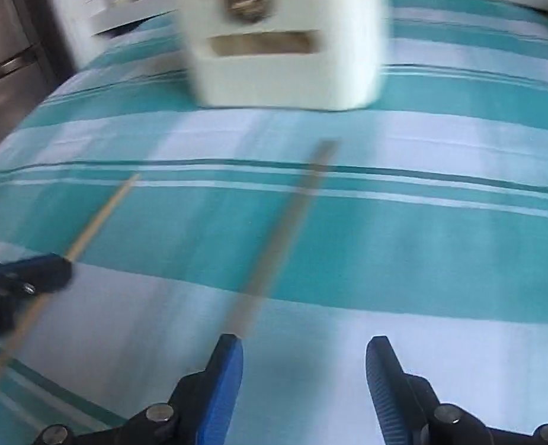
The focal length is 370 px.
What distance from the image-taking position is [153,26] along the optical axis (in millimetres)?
642

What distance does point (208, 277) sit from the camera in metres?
0.185

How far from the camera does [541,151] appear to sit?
0.207 meters

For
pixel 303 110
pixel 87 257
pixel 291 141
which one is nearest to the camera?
pixel 87 257

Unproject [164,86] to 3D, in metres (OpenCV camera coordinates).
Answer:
(-0.125, -0.155, 0.380)

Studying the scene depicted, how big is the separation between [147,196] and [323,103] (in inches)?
5.89

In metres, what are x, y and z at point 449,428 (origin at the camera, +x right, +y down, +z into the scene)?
(0.038, 0.045, 0.064)

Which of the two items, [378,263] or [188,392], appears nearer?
[188,392]

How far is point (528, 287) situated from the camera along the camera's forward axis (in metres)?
0.144

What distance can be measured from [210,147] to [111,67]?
37.3 centimetres

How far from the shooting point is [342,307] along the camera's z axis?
0.160m

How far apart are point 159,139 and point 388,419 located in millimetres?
278

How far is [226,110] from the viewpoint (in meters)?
0.307

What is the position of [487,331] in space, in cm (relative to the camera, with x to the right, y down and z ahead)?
(9.4, 4.7, 13.6)

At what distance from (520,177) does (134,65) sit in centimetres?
50.2

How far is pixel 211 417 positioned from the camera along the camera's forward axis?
0.250ft

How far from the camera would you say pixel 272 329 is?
0.520 feet

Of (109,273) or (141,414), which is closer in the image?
(141,414)

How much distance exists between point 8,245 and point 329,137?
27.1 cm

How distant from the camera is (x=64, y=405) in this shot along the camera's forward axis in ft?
0.478

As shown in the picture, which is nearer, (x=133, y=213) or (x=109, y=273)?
(x=109, y=273)

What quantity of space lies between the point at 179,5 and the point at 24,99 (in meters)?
0.948

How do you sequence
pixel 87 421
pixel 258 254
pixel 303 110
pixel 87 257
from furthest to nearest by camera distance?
pixel 303 110 → pixel 87 257 → pixel 258 254 → pixel 87 421
